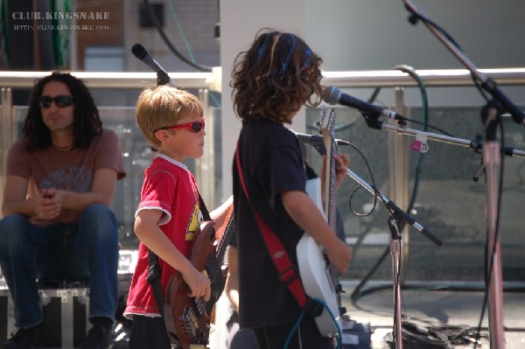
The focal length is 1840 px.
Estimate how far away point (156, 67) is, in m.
8.469
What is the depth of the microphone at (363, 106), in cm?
621.7
